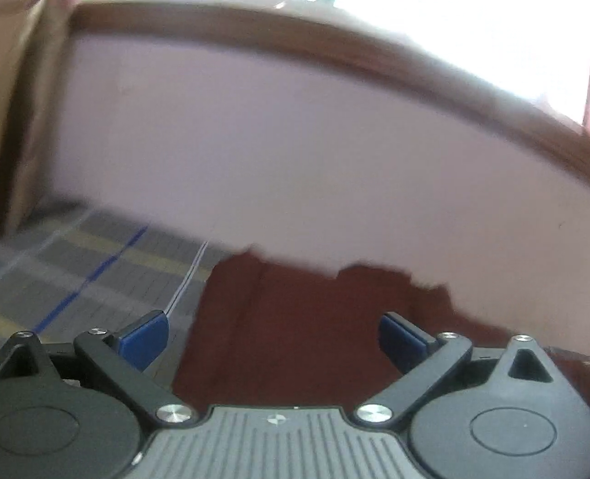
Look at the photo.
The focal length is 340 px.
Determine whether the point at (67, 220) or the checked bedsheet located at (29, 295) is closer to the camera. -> The checked bedsheet located at (29, 295).
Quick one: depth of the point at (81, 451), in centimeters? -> 4.2cm.
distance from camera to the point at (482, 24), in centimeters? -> 50.7cm.
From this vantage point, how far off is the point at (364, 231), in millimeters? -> 543mm.
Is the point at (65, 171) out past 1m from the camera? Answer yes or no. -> No.
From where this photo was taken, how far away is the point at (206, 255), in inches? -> 20.6in.
